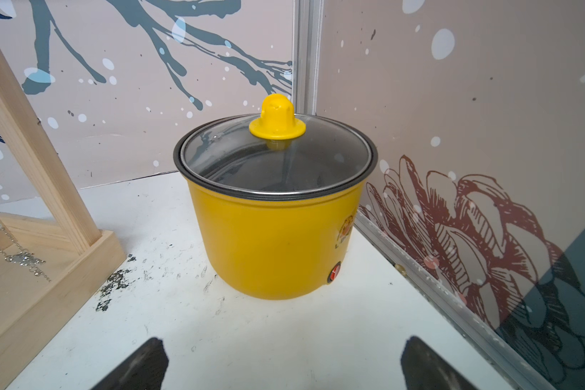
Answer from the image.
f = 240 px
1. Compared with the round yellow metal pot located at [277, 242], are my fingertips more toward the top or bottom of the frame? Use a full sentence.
The fingertips are closer to the bottom edge than the round yellow metal pot located at [277, 242].
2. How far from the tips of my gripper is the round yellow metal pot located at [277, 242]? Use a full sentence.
Right now, the round yellow metal pot located at [277, 242] is 8.8 centimetres from the gripper tips.
